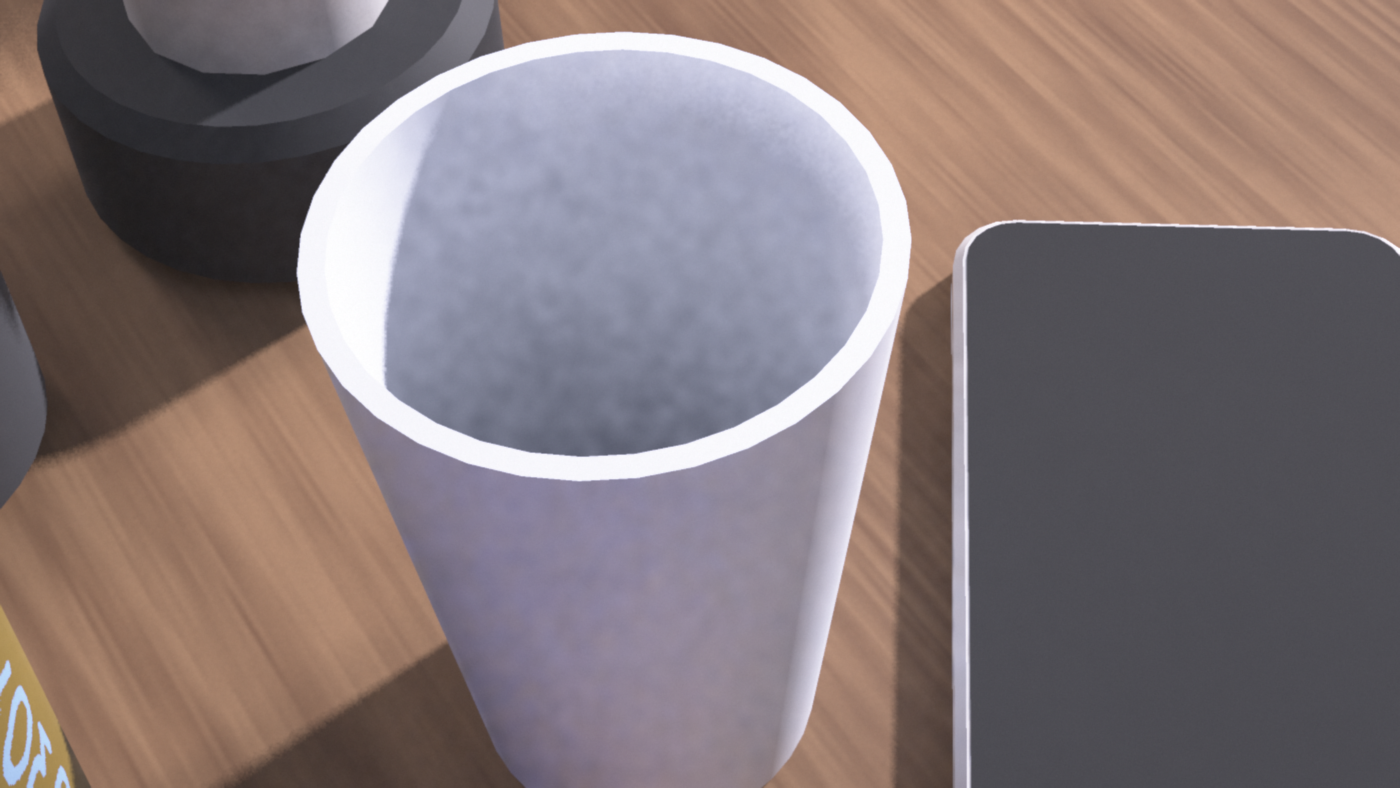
<question>depth of the surface at (1041, 445)
Answer in a sentence.</question>
<answer>The depth is 326 mm.</answer>
<question>Quick one: depth of the surface at (1331, 477)? Answer in a sentence.</question>
<answer>It's 320 mm away.</answer>
<question>What's the z-distance of the cup at (609, 328) from the camera? Tell me briefly.</question>
<answer>Maybe 292 mm.</answer>
<question>Which is farther away in this picture, the surface at (439, 574) or the surface at (365, 108)? Tell me briefly.</question>
<answer>the surface at (365, 108)</answer>
<question>depth from camera for the surface at (227, 372)
Tell me briefly.</question>
<answer>Estimated at 352 mm.</answer>
